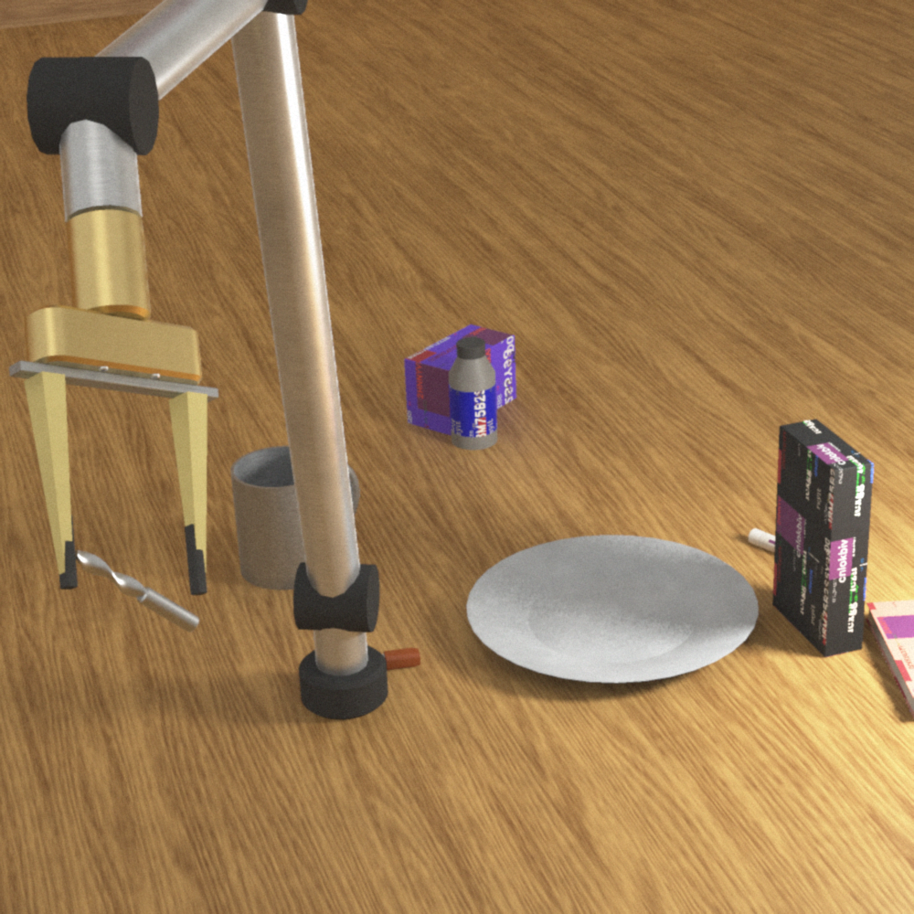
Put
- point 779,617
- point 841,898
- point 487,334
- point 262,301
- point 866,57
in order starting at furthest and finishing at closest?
point 866,57 > point 262,301 > point 487,334 > point 779,617 > point 841,898

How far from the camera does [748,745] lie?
4.834 feet

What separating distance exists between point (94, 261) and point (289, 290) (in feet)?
1.01

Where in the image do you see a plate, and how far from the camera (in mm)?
[612,609], 1662 mm

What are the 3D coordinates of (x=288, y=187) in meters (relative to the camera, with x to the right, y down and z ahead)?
(-0.115, -0.183, 1.280)

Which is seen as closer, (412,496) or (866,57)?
(412,496)

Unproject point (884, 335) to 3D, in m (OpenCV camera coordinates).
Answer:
(0.503, -0.143, 2.212)

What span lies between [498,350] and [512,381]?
51 millimetres

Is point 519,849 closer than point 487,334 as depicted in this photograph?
Yes

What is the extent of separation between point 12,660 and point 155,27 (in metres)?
0.71

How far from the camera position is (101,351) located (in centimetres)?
101.3

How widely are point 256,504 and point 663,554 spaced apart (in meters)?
0.38

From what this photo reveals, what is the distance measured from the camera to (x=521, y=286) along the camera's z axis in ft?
7.90

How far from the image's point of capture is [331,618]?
149.3 centimetres

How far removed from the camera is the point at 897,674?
1.55 m

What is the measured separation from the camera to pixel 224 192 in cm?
281.7

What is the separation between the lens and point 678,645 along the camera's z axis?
160.3 cm

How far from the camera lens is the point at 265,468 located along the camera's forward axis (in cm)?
176.2
